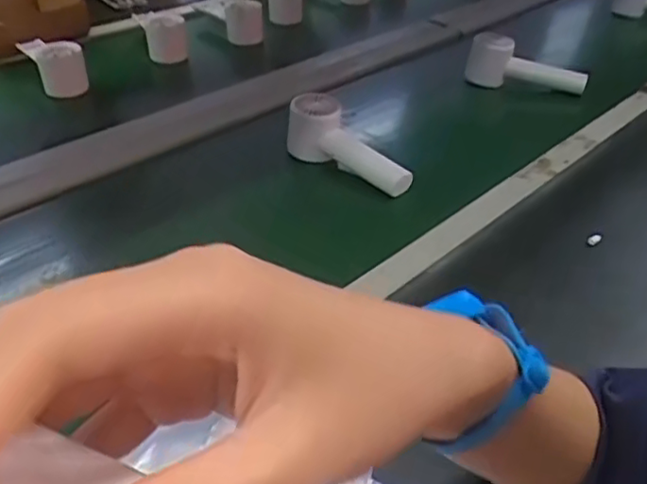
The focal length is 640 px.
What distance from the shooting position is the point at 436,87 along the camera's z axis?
0.912m

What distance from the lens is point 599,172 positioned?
0.680m

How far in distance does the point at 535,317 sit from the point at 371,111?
60.0cm

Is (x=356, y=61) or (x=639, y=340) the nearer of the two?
(x=639, y=340)

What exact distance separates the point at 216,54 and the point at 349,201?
1.668ft

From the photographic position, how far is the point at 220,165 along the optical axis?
2.368ft

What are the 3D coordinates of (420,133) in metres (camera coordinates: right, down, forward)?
(0.157, -0.176, 1.036)

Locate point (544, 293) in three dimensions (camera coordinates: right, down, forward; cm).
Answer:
(18.0, 4.2, 52.1)

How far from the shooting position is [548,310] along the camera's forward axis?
1.728ft

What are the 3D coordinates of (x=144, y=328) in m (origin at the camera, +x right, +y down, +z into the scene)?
(-0.036, 0.018, 0.130)

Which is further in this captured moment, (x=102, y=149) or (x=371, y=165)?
(x=102, y=149)

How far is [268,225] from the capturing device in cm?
73.9

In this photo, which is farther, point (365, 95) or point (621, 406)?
point (365, 95)

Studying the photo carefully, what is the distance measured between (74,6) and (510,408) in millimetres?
906

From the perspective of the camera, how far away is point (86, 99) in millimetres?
821

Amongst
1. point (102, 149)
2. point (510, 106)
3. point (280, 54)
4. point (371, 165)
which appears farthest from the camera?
point (280, 54)

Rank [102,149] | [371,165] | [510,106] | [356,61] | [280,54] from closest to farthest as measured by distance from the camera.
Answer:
[371,165] < [102,149] < [510,106] < [356,61] < [280,54]

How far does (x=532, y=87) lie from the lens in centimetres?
85.0

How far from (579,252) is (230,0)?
65.1 centimetres

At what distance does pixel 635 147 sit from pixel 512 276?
330 millimetres

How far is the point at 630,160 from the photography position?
72.1 cm

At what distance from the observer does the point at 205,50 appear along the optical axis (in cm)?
105.9

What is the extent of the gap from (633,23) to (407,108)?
0.539m
